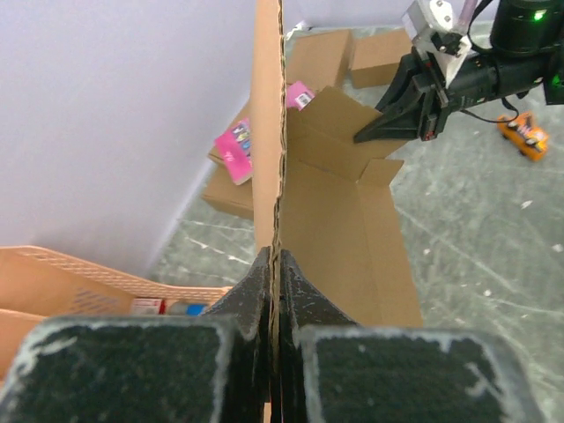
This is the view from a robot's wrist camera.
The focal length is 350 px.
Q1. What distance is there between pixel [72, 273] and pixel [54, 144] in cm?
A1. 20.1

Q2. What is the Euclidean distance between pixel [110, 196] and pixel [225, 156] in cm?
A2. 21.8

Q3. Pixel [144, 218] and pixel [388, 185]: distance in cm?
A3. 47.1

Q4. Can you tell me which is farther away, pixel [334, 197] or pixel [225, 156]?
A4. pixel [225, 156]

